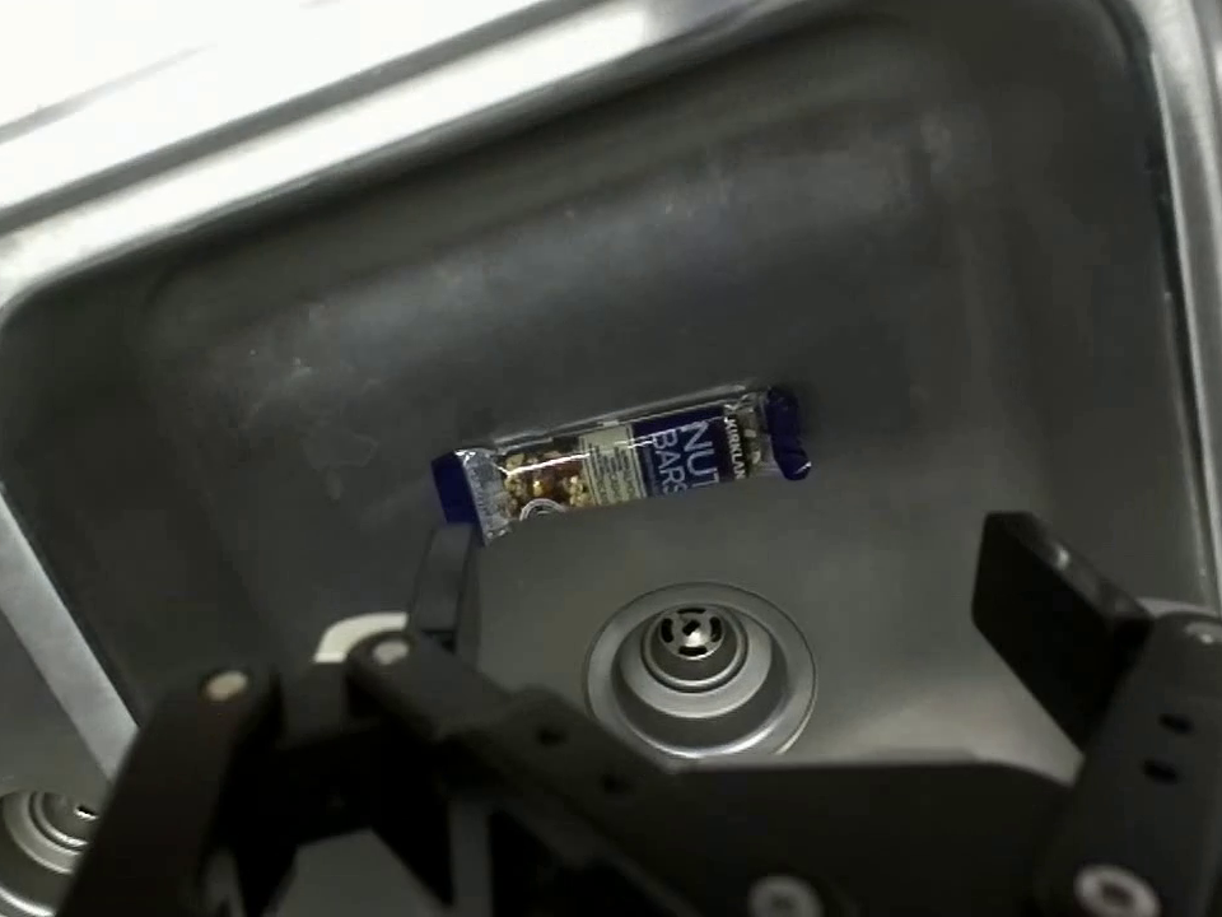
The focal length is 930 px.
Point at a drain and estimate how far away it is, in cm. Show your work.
Position in the image: (699, 685)
Endpoints: (587, 670), (814, 670)
Size in pixels = 814 − 587 = 227 px
True size ≈ 11.2 cm
Depth = focal length × true size ÷ size in pixels = 930 × 11.2 ÷ 227 = 45.9 cm
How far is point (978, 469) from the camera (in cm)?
41.2
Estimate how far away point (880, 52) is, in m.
0.345
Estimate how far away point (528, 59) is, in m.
0.245
